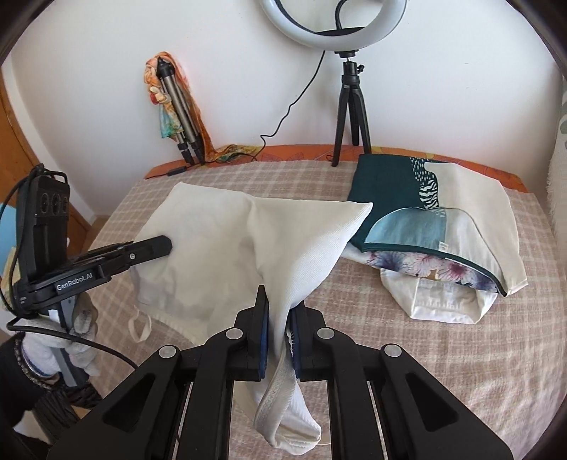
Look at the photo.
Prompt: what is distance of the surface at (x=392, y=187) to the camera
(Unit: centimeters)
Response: 26.2 centimeters

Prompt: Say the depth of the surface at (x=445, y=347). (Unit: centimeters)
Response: 16.8 centimeters

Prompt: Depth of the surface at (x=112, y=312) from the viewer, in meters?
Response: 0.300 meters

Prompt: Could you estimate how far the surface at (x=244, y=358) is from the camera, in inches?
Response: 2.7 inches

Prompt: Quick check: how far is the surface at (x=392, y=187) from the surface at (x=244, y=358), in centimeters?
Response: 27.8 centimeters

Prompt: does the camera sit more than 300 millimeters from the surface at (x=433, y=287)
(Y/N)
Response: N

